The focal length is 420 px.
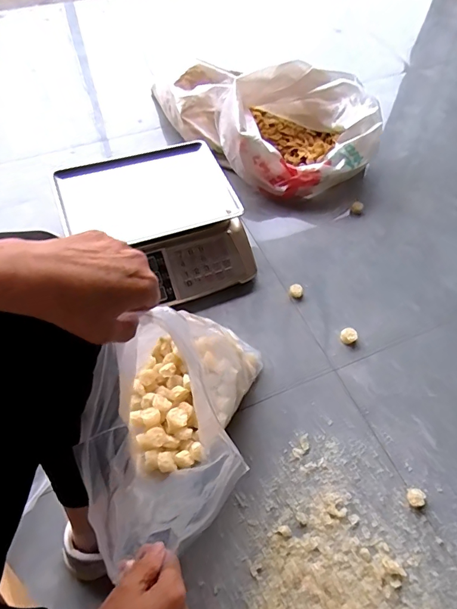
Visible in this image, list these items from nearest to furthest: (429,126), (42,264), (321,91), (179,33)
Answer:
(42,264) → (321,91) → (429,126) → (179,33)

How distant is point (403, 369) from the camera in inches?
30.24

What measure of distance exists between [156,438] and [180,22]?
1.458m

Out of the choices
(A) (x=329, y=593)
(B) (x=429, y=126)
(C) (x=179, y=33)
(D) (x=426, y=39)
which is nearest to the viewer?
(A) (x=329, y=593)

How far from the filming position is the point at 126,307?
31.2 centimetres

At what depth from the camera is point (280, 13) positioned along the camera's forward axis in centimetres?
147.2

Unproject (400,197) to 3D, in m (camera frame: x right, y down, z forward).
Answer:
(0.392, -0.245, 0.963)

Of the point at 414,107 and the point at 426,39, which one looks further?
the point at 426,39

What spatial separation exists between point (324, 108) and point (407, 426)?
75.5cm

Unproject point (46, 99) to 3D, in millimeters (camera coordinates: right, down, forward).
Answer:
(-522, -590, 1211)

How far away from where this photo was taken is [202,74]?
41.38 inches

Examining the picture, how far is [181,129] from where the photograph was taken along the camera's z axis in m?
1.008

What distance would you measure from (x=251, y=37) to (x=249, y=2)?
0.451ft

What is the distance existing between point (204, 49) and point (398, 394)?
1.451 m

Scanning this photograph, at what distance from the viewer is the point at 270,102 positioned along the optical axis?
1.019m

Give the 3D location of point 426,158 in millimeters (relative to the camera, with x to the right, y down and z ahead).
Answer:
(489, -362, 1043)

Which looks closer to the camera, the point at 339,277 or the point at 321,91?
the point at 339,277

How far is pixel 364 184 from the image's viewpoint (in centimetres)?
97.8

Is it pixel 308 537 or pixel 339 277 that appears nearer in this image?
pixel 308 537

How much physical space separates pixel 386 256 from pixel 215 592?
26.78 inches

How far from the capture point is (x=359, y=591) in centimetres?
58.5

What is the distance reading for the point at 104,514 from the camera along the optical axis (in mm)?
387

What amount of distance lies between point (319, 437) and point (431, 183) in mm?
683
